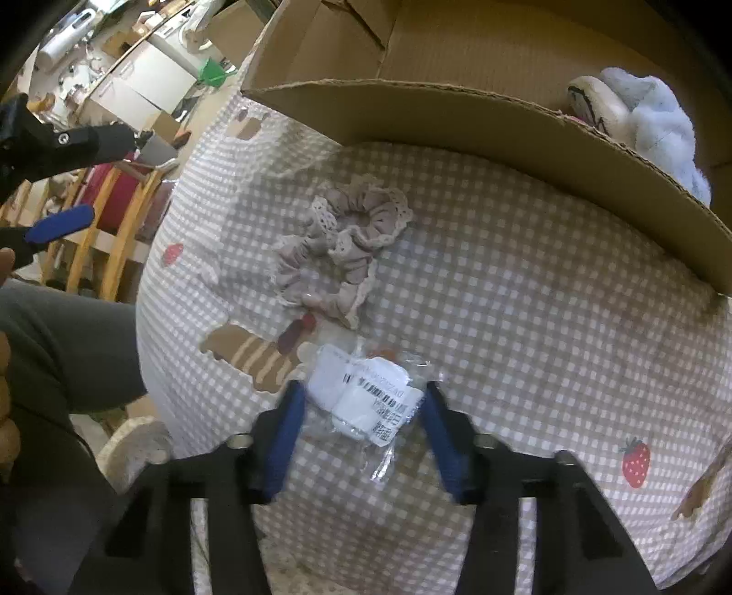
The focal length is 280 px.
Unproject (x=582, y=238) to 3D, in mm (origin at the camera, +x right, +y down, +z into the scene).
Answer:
(98, -35, 94)

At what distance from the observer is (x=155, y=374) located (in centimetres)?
16.0

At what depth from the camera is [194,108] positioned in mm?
1366

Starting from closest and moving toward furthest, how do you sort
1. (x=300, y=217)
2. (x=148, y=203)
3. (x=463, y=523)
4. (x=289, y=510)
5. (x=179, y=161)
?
(x=463, y=523)
(x=289, y=510)
(x=300, y=217)
(x=148, y=203)
(x=179, y=161)

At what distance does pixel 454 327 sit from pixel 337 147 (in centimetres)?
12.1

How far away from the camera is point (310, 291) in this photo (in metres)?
0.138

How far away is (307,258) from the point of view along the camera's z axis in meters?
0.134

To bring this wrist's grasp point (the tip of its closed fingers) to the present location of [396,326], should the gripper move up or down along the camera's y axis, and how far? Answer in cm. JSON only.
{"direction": "up", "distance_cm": 3.2}

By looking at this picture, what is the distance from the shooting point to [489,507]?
0.050 metres

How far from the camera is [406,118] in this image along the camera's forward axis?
0.292 feet

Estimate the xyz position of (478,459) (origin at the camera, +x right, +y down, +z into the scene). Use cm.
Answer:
(3.4, 4.2, 7.0)

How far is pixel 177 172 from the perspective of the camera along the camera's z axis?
1164 millimetres

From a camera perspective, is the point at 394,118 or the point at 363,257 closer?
the point at 394,118

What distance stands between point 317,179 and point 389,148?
0.137 ft

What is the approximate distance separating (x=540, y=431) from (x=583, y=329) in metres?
0.050

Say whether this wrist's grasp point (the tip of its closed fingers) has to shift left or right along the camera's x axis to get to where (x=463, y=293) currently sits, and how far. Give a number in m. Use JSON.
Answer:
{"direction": "right", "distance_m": 0.042}

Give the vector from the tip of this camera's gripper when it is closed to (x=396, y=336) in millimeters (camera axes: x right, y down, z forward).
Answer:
(14, -28, -2)

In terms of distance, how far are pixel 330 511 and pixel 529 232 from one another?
15.4 cm

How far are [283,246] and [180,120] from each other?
236.5 centimetres

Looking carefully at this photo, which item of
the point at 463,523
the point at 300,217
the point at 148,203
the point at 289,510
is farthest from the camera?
the point at 148,203

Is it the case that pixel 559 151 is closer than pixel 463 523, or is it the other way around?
pixel 559 151

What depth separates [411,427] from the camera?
0.372ft

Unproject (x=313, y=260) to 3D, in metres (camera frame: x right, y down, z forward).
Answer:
(-0.025, -0.028, 0.133)

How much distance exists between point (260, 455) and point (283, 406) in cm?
2.6

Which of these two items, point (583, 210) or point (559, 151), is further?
point (583, 210)

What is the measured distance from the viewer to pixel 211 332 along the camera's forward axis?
15.3cm

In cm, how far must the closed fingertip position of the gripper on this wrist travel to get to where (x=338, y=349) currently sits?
2.5
